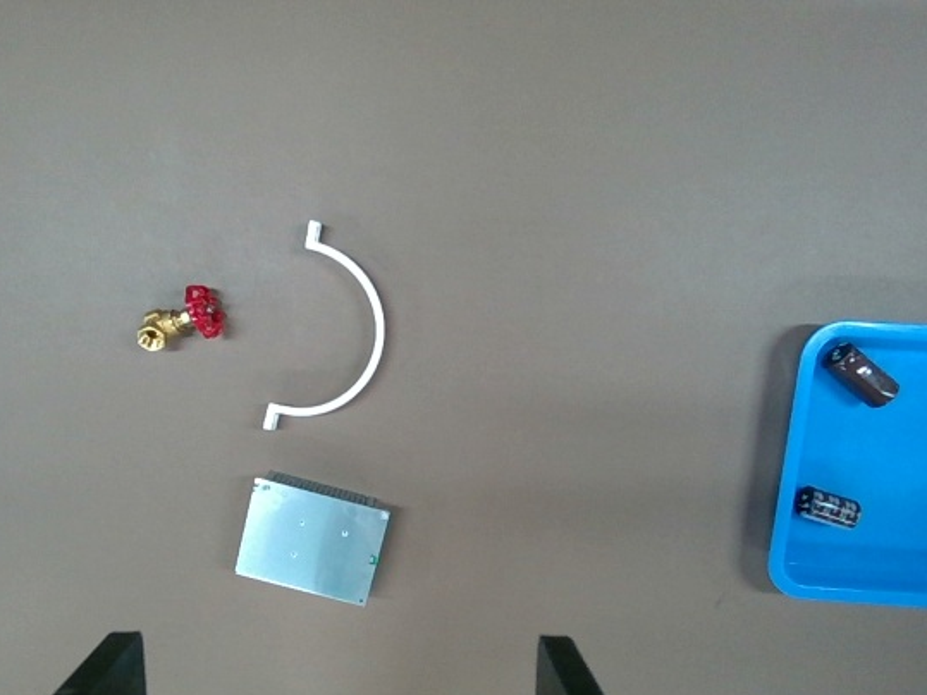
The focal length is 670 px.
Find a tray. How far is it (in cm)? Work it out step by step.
Position in the image: (860, 451)
Opposite edges: (847, 322), (847, 601)
Apparent size = 601 − 322 = 279 px
Real size ≈ 26.0 cm
Depth = focal length × real size ÷ apparent size = 670 × 26.0 ÷ 279 = 62.4 cm
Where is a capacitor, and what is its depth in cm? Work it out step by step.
Position in the image: (829, 508)
Opposite edges: (797, 499), (859, 518)
Apparent size = √((859 − 797)² + (518 − 499)²) = 65 px
Real size ≈ 5.8 cm
Depth = focal length × real size ÷ apparent size = 670 × 5.8 ÷ 65 = 59.8 cm
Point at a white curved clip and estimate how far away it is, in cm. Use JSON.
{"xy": [276, 412], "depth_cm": 62.6}
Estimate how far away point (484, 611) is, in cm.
67.4
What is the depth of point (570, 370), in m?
0.64
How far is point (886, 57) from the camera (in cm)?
58.4
